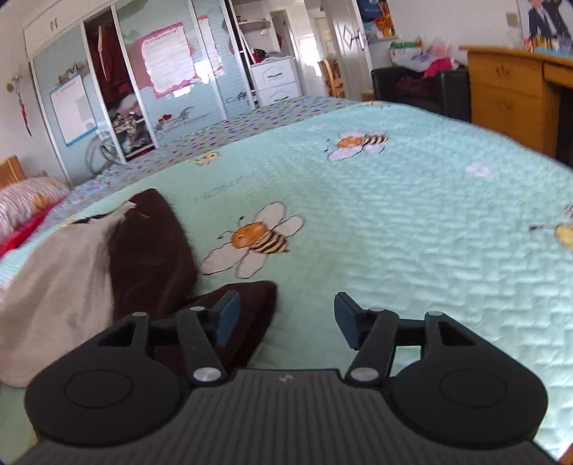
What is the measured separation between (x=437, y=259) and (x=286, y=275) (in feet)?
0.388

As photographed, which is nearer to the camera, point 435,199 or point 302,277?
point 302,277

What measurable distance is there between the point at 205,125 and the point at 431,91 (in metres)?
1.860

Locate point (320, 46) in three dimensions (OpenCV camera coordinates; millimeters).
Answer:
(582, -3367, 3902)

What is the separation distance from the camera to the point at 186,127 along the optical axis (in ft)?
7.105

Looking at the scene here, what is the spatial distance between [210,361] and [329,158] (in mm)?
377

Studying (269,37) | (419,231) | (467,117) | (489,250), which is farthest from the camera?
(269,37)

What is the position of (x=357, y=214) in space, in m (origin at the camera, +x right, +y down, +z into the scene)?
(0.067, -0.019, 0.251)

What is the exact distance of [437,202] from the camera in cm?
23.5

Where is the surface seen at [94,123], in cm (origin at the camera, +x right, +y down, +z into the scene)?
(-182.8, -105.1, 188.4)

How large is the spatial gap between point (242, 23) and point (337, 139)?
2.309 meters

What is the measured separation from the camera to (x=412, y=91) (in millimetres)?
1320

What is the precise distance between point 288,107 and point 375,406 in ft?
3.892

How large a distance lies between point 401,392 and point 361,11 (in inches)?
114.26

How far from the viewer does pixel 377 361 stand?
0.199 ft

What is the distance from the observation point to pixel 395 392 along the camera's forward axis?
0.049 m

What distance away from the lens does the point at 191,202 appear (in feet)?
1.294

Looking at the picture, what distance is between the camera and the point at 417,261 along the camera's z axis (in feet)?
0.607

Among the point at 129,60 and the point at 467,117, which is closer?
the point at 467,117

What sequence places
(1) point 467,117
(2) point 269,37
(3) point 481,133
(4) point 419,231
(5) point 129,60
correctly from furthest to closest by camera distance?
1. (2) point 269,37
2. (5) point 129,60
3. (1) point 467,117
4. (3) point 481,133
5. (4) point 419,231

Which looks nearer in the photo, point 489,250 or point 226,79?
point 489,250

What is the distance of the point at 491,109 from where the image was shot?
2.780 ft

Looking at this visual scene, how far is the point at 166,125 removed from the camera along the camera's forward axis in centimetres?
210.5
